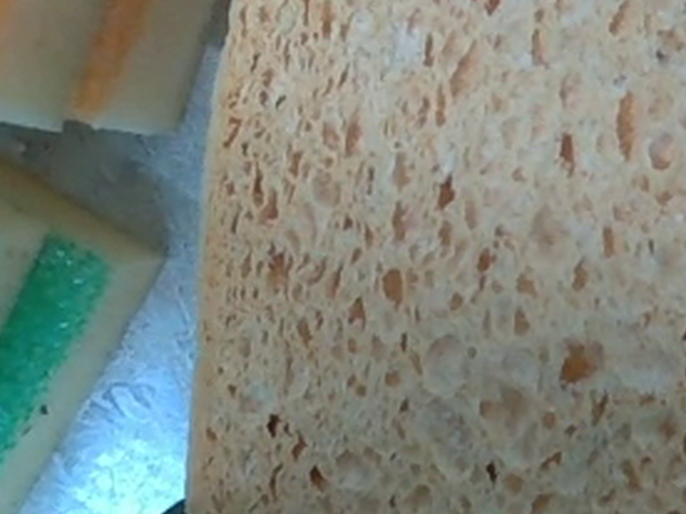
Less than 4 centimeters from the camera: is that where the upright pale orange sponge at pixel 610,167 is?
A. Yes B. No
B
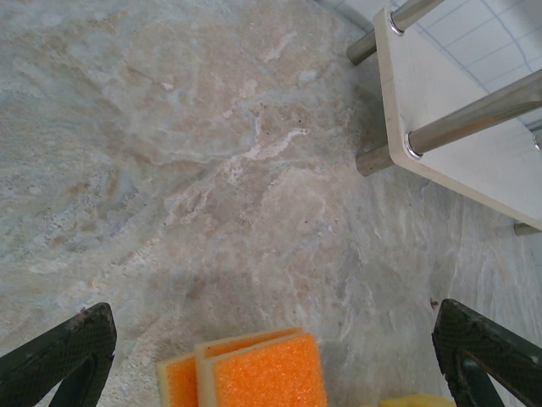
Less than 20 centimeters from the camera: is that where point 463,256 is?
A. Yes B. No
B
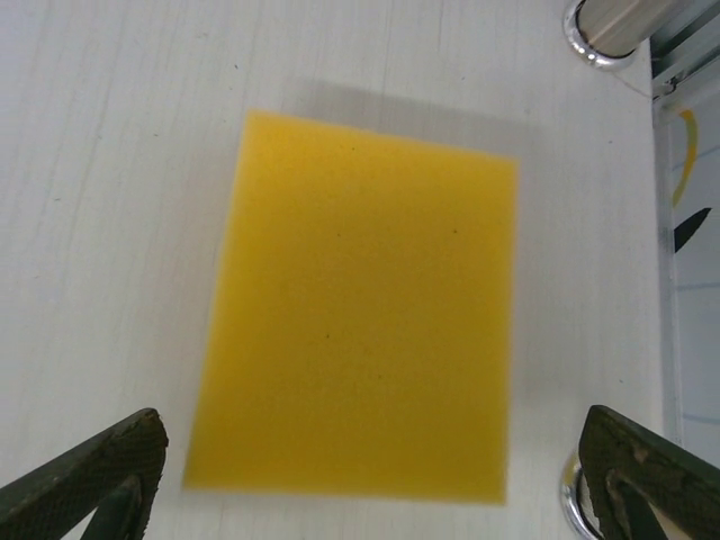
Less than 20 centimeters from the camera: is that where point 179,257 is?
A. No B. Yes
B
